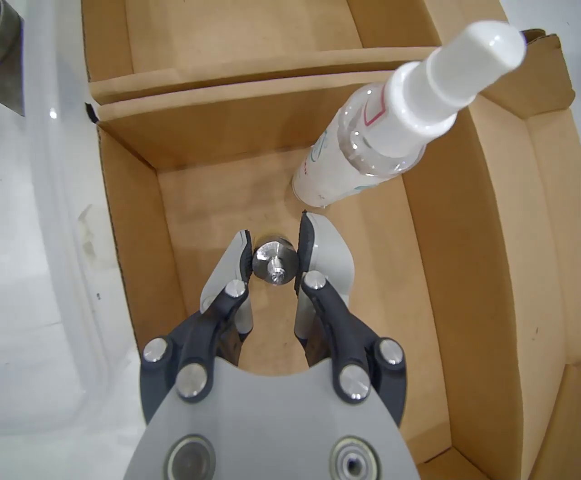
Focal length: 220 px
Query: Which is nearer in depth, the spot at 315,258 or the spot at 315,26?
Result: spot at 315,258
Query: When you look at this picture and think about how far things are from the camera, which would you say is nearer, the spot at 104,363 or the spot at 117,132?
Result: spot at 104,363
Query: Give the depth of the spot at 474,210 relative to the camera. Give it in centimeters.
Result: 14.3
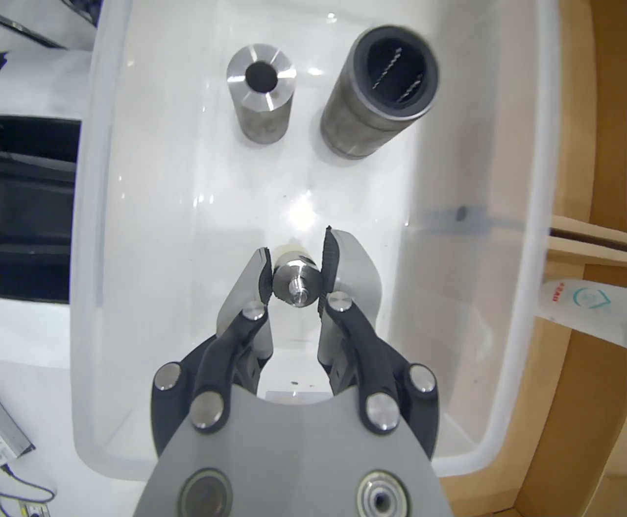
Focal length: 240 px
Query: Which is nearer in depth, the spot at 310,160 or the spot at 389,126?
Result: spot at 389,126
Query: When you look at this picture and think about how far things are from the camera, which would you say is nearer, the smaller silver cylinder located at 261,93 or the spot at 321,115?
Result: smaller silver cylinder located at 261,93
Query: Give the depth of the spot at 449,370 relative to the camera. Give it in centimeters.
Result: 13.7
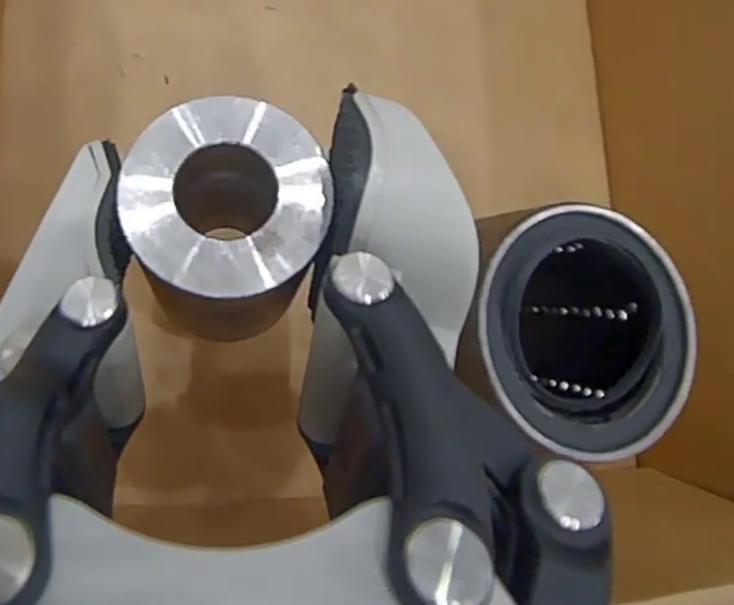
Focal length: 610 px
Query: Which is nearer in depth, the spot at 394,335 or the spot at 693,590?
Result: spot at 394,335
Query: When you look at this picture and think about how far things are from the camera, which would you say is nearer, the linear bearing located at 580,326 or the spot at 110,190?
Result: spot at 110,190
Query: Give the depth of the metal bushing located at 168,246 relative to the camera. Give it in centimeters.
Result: 9.8
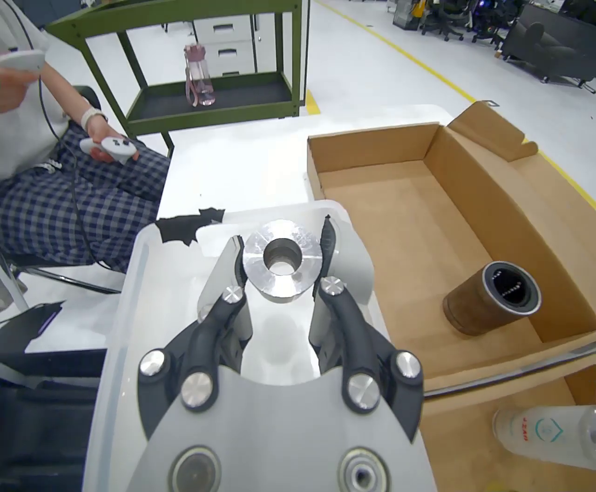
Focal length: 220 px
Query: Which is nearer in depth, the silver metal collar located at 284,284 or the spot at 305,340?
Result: silver metal collar located at 284,284
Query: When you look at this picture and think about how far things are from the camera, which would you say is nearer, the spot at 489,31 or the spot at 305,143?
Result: spot at 305,143
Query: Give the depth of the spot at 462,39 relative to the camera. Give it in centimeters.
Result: 277.5
